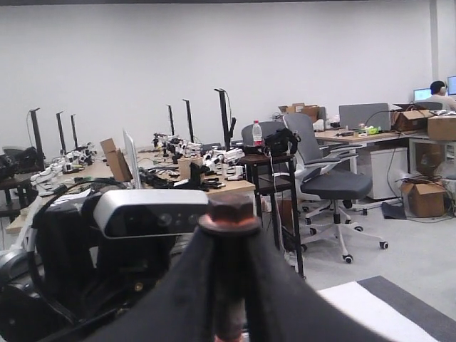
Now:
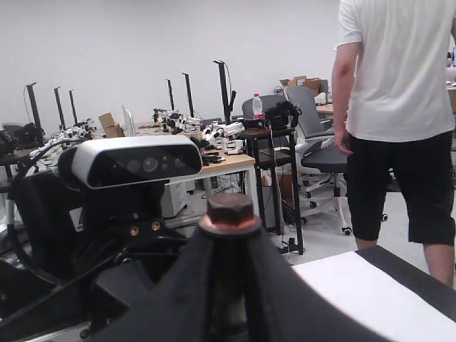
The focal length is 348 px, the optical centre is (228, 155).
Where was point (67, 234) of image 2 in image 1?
[81, 271]
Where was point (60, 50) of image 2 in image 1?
[64, 76]
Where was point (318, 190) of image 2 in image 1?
[318, 216]
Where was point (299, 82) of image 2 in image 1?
[297, 109]
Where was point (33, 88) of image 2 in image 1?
[36, 114]
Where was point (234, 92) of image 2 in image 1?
[234, 119]
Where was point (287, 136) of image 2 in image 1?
[286, 162]
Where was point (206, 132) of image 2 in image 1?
[207, 158]
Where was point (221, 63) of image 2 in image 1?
[222, 91]
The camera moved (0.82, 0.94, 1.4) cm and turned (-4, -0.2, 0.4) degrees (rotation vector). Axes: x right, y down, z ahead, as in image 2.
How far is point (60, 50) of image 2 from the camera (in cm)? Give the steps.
In image 1: (64, 76)
Lens distortion: small
With the camera's turn undone = (64, 76) rotated by (4, 0.2, -0.4) degrees = (62, 51)
Parallax in x = 62 − 60 = 2 px, too small to triangulate
Depth ≈ 408.2 cm
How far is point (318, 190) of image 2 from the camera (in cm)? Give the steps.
In image 1: (318, 216)
Lens distortion: small
With the camera's turn undone = (318, 216) rotated by (4, 0.2, -0.4) degrees = (319, 191)
Parallax in x = 319 − 318 = 1 px, too small to triangulate
Depth ≈ 324.4 cm
